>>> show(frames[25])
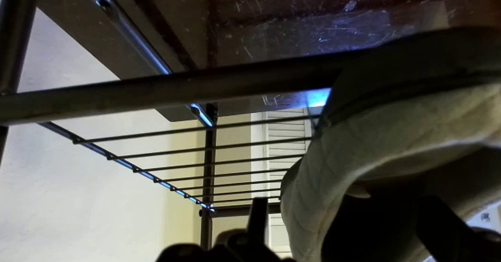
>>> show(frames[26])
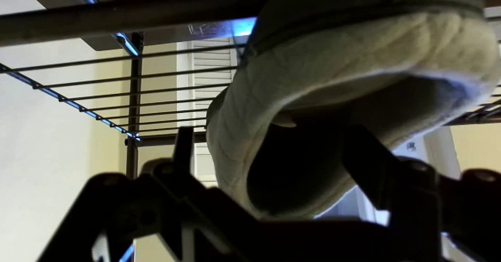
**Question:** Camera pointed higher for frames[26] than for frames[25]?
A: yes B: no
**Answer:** B

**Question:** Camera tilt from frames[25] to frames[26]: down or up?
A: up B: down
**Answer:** B

